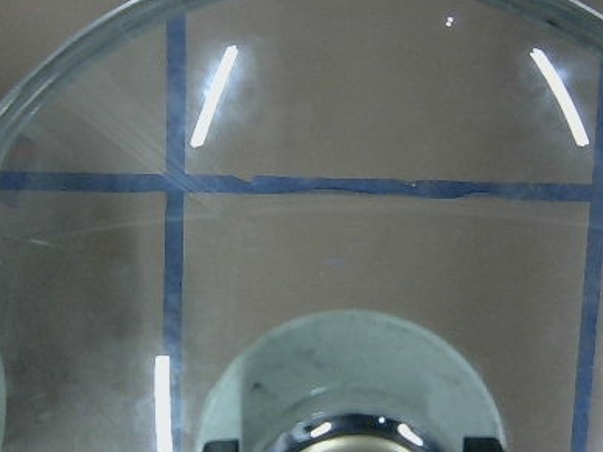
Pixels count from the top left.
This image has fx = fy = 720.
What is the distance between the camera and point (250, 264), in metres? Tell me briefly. Along the camera's viewing axis, point (250, 264) is 0.398 m out.
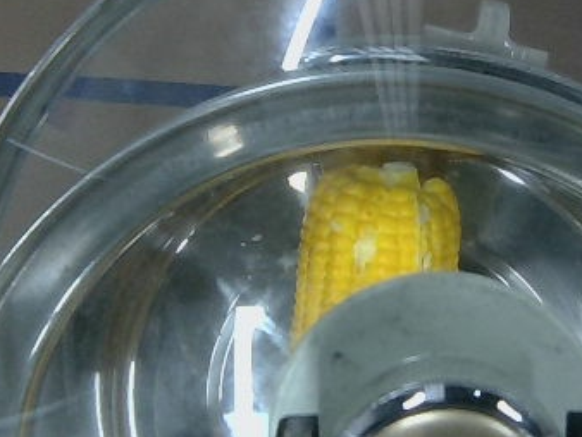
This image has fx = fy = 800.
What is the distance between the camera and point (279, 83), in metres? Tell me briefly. Along the camera's viewing axis, point (279, 83) is 0.205 m out.
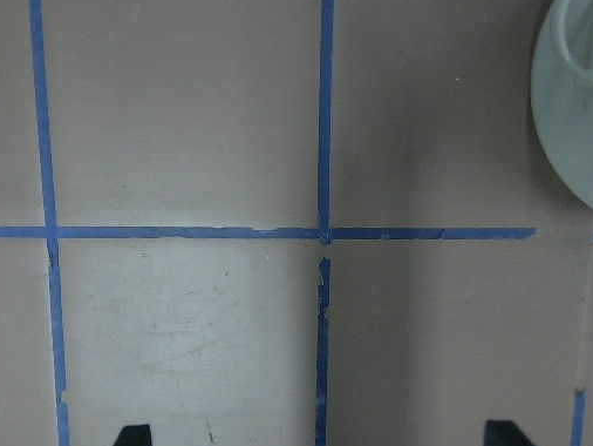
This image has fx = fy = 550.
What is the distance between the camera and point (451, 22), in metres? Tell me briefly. Along the camera's viewing axis, point (451, 22) is 0.443 m out.
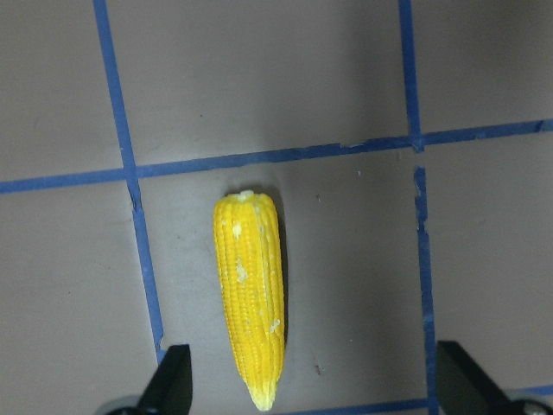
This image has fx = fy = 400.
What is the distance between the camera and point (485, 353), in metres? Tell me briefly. Along the camera's viewing axis, point (485, 353) is 0.356 m out.
